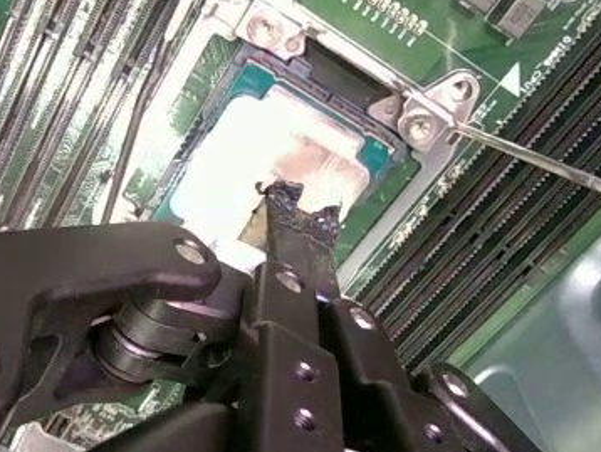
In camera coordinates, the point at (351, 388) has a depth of 10.7 centimetres.
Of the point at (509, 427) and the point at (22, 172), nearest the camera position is the point at (509, 427).
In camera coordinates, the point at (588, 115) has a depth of 17.8 centimetres.
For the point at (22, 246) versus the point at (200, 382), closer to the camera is the point at (22, 246).
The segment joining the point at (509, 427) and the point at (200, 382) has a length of 5.4 centimetres.
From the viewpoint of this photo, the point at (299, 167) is 17.6 centimetres away.
